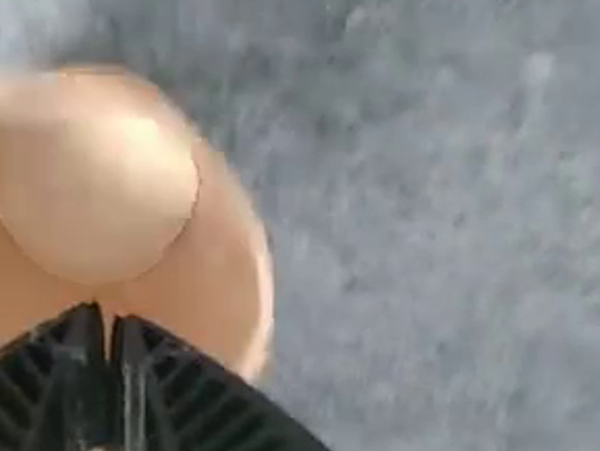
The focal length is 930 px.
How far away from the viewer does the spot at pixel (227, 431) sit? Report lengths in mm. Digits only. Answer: 109
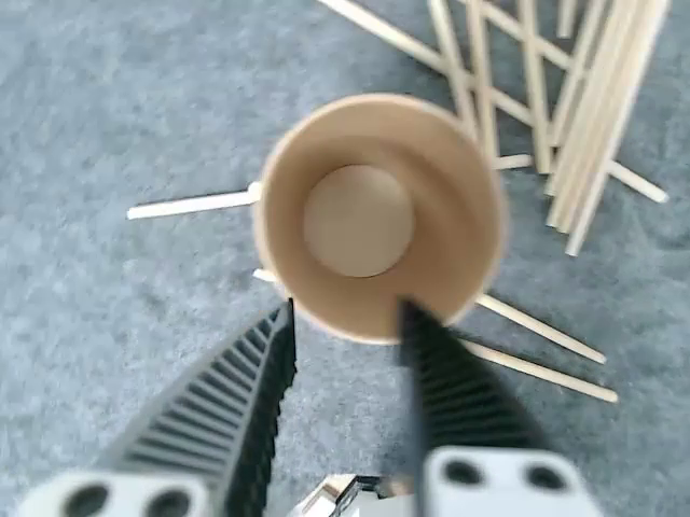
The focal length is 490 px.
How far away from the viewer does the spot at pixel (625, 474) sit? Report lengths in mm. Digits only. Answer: 246
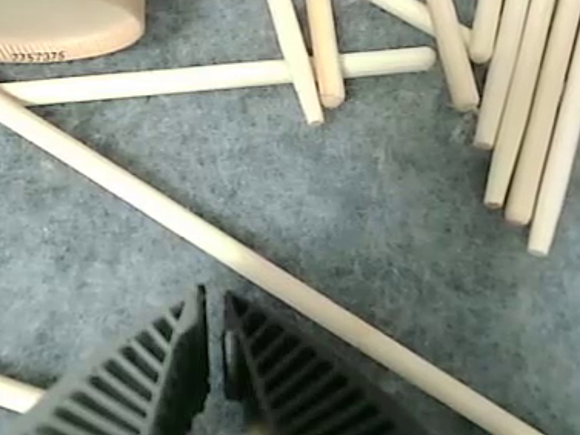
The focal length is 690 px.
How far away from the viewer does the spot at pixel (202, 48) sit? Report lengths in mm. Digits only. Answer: 162
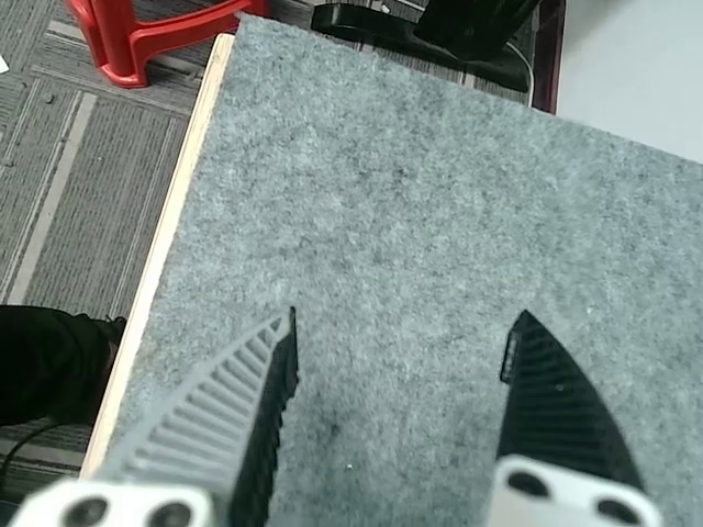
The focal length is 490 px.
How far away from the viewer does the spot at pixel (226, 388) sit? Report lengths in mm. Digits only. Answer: 100
